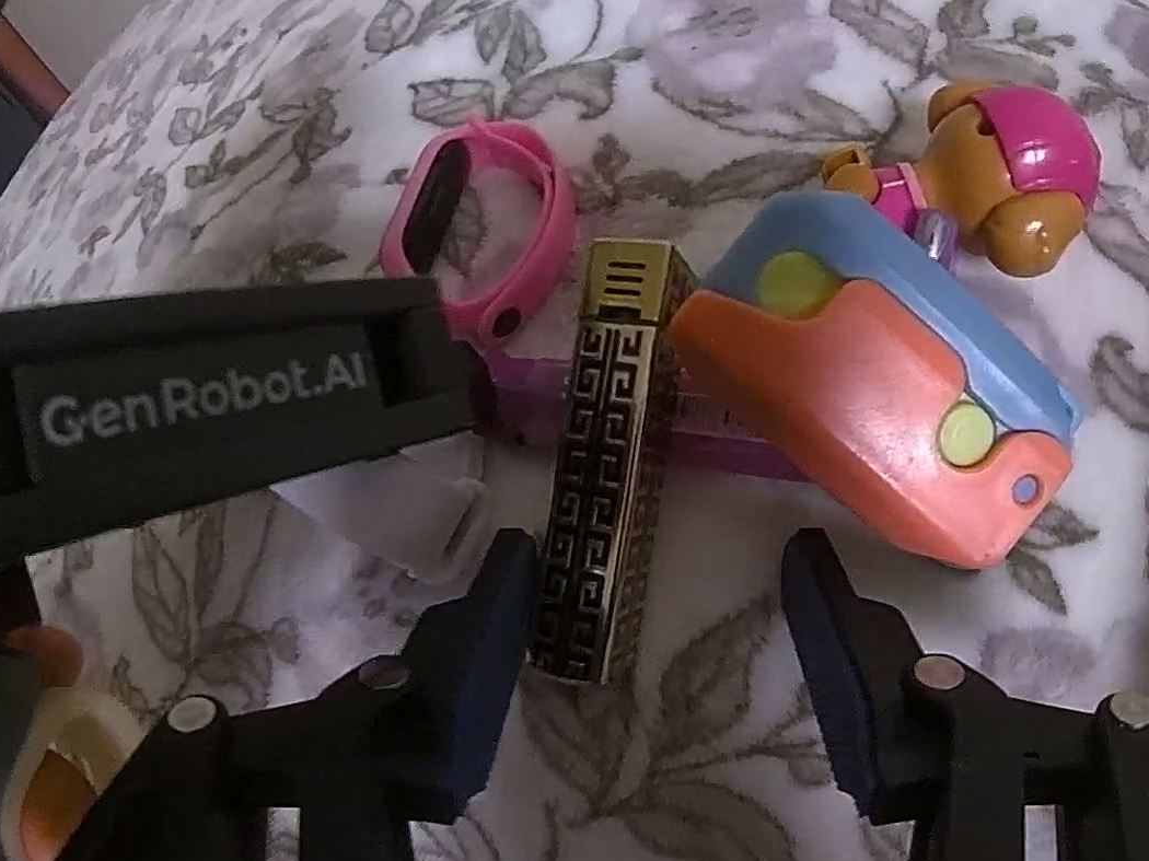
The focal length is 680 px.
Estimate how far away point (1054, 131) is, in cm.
11.0
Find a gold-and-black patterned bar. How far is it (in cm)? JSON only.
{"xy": [602, 473], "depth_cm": 11.4}
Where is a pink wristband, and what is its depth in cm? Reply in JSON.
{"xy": [478, 239], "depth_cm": 18.1}
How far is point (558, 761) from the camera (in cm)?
11.8
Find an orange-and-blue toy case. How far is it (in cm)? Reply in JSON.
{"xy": [881, 386], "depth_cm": 10.0}
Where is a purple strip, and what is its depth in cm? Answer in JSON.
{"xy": [531, 390], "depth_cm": 14.5}
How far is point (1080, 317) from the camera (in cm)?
12.8
